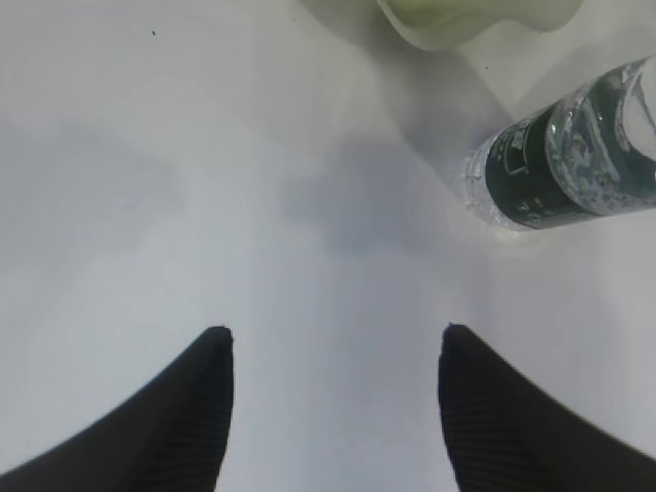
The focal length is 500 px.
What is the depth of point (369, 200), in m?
0.271
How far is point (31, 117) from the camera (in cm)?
24.3
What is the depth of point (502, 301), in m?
0.282
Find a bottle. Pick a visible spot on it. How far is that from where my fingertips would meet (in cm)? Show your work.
Where the fingertips would meet: pixel (337, 362), depth ≈ 12.0 cm
Bottle: pixel (575, 163), depth ≈ 19.5 cm
Forward = object depth − fingertip depth = 19.5 − 12.0 = 7.5 cm
Right of the fingertips ≈ 9.3 cm
Down from the fingertips ≈ -5.7 cm
Distance = √(forward² + right² + down²) = √(7.5² + 9.3² + (-5.7)²) = 13.2 cm
